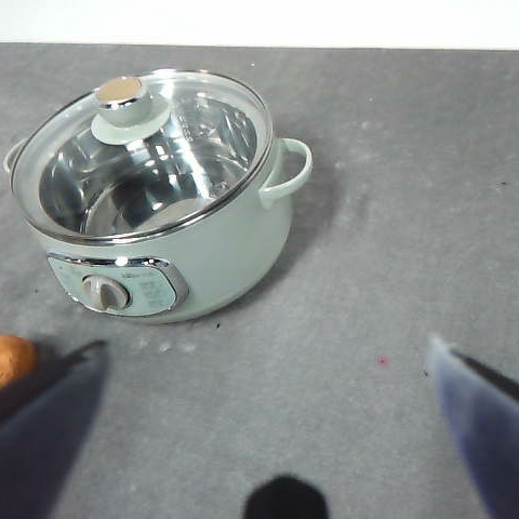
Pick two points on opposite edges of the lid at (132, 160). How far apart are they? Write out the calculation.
Actual size ≈ 23.7 cm
Edges: (26, 216), (258, 95)
Size in pixels = √((258 - 26)² + (216 - 95)²) = 262 px
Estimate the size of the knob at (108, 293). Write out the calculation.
Actual size ≈ 3.7 cm
Edges: (85, 293), (128, 293)
Size in pixels = 128 - 85 = 43 px
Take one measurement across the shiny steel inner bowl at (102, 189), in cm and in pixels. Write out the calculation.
Actual size ≈ 20.6 cm
Edges: (41, 205), (255, 134)
Size in pixels = √((255 - 41)² + (205 - 134)²) = 225 px
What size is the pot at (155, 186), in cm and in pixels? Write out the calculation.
Actual size ≈ 21.9 cm
Edges: (48, 259), (273, 134)
Size in pixels = √((273 - 48)² + (259 - 134)²) = 257 px
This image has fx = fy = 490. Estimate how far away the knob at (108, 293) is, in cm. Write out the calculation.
Depth = focal length · actual size / size in pixels = 490 · 3.7 / 43 = 42.2 cm
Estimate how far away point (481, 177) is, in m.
0.55
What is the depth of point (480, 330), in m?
0.43
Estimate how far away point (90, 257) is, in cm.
38.7
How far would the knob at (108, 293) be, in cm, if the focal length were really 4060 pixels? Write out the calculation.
Depth = focal length · actual size / size in pixels = 4060 · 3.7 / 43 = 349.3 cm
